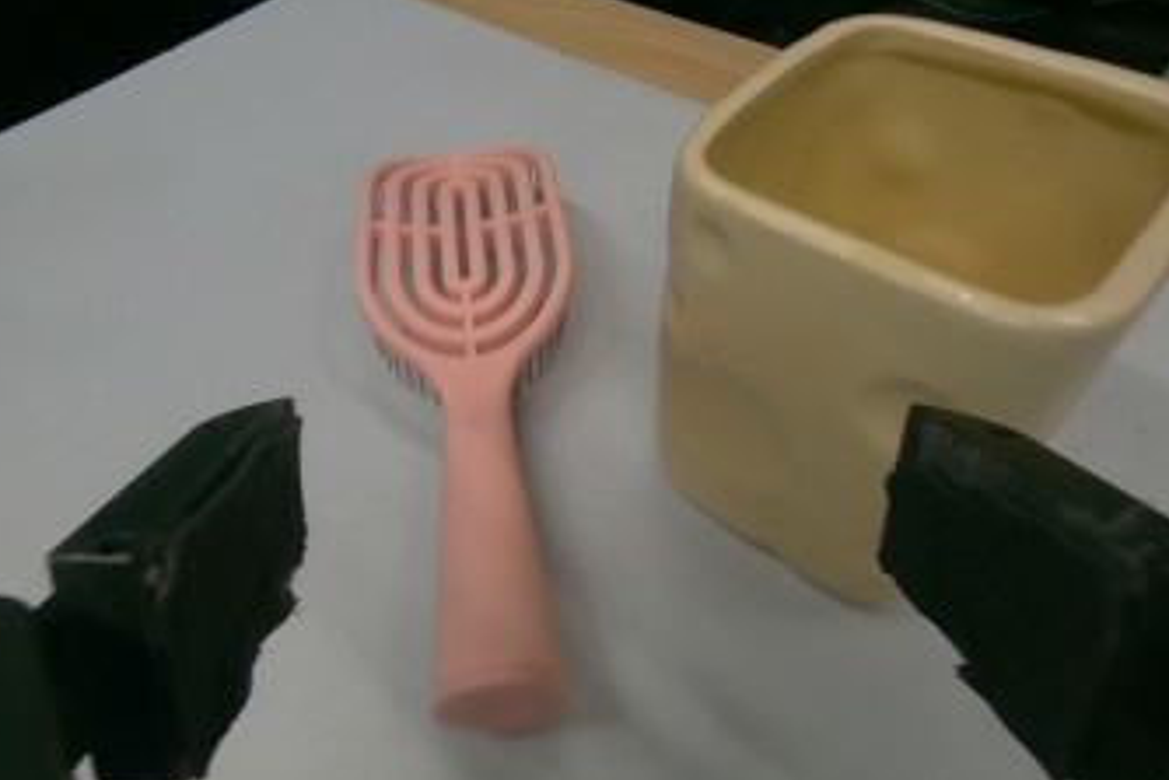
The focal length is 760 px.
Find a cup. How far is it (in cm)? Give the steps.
Location: (946, 183)
Opposite edges: (703, 509), (1042, 50)
Apparent size = √((1042 - 703)² + (509 - 50)²) = 571 px
Real size ≈ 13.0 cm
Depth = focal length · real size / apparent size = 760 · 13.0 / 571 = 17.3 cm
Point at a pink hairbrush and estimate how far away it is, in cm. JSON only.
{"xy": [463, 236], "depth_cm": 26.7}
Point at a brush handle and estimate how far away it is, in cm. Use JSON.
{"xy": [498, 666], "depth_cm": 16.5}
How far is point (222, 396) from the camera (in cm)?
27.0
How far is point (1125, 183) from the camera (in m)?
0.16
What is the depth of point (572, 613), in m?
0.21
